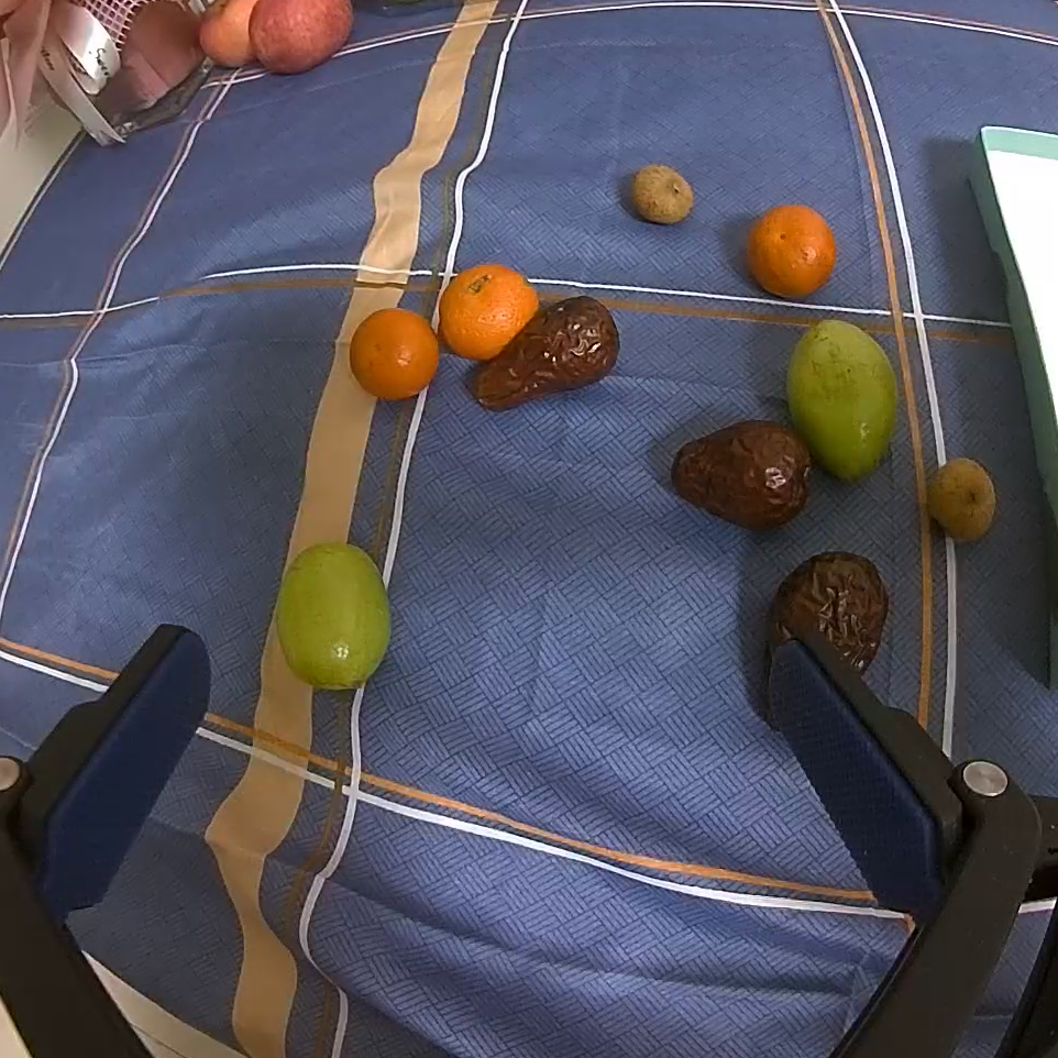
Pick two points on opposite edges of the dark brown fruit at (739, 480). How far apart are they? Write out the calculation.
True size ≈ 3.2 cm
Opposite edges: (729, 521), (754, 420)
Size in pixels = √((754 - 729)² + (521 - 420)²) = 104 px
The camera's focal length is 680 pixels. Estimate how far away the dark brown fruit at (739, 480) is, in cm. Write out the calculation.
Distance = focal length × true size / size in pixels = 680 × 3.2 / 104 = 20.9 cm
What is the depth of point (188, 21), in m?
0.443
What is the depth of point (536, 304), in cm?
25.4
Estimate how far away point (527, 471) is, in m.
0.244
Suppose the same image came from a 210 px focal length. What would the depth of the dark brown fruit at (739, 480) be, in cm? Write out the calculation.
Distance = focal length × true size / size in pixels = 210 × 3.2 / 104 = 6.5 cm
